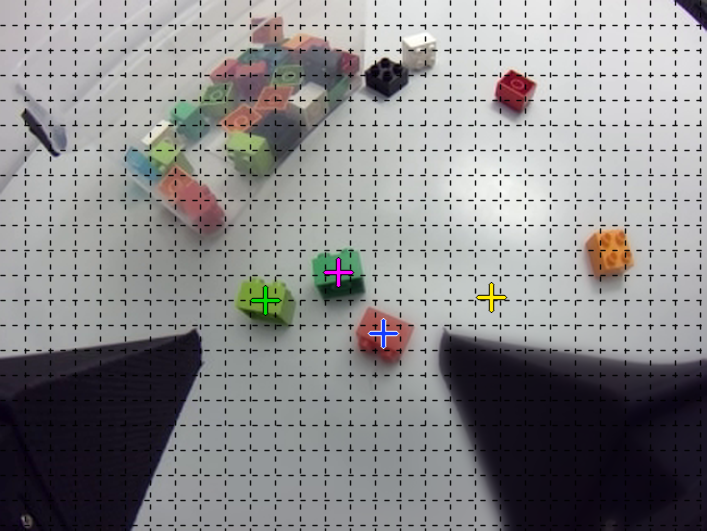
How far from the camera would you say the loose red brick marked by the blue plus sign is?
9 inches, roughly.
